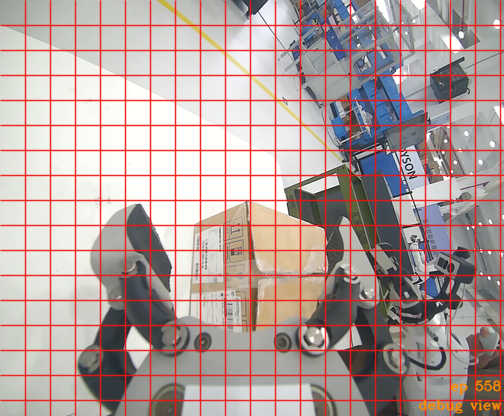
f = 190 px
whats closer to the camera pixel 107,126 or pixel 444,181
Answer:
pixel 107,126
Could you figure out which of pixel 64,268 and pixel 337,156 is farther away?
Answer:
pixel 337,156
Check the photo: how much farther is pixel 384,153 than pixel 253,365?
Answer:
14.7ft
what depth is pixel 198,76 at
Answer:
5.2ft
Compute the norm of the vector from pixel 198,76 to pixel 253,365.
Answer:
6.5ft
